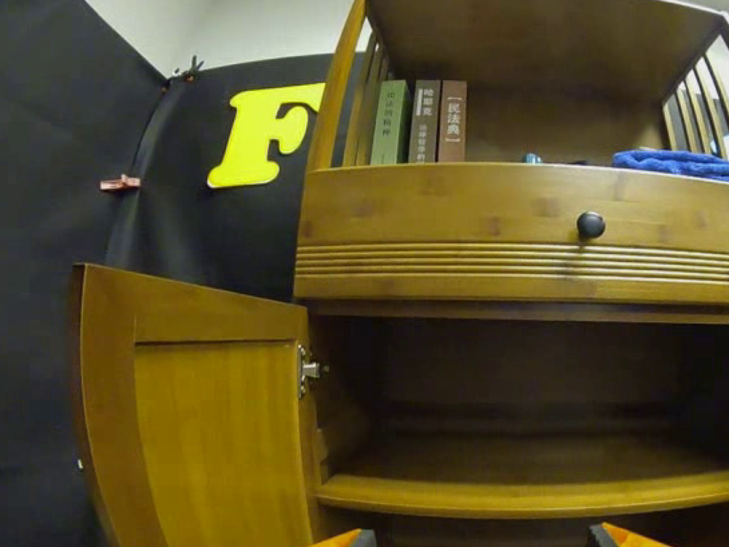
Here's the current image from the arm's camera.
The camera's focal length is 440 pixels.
(1) Along the viewing direction, how far away is the spot at pixel x=308, y=232?
Solution: In camera coordinates, the spot at pixel x=308, y=232 has a depth of 44.2 cm.
(2) Which is closer to where the photo was taken from, the spot at pixel x=199, y=206 or the spot at pixel x=137, y=284?
Solution: Of the spot at pixel x=199, y=206 and the spot at pixel x=137, y=284, nearest the camera position is the spot at pixel x=137, y=284.
(3) Say whether the spot at pixel x=377, y=360 is located less than 30 cm from the camera that shot this.
Solution: Nope.
(4) Which one is deeper in the image, the spot at pixel x=549, y=397 or the spot at pixel x=464, y=190?
Solution: As for the spot at pixel x=464, y=190 and the spot at pixel x=549, y=397, the farther away is the spot at pixel x=549, y=397.
(5) What's the depth of the spot at pixel x=407, y=182 in this frame?
Solution: The spot at pixel x=407, y=182 lies at roughly 43.2 cm from the camera.
(6) I'd like to know the distance between the spot at pixel x=377, y=360 and the spot at pixel x=137, y=284.
Solution: The segment joining the spot at pixel x=377, y=360 and the spot at pixel x=137, y=284 has a length of 59.8 cm.
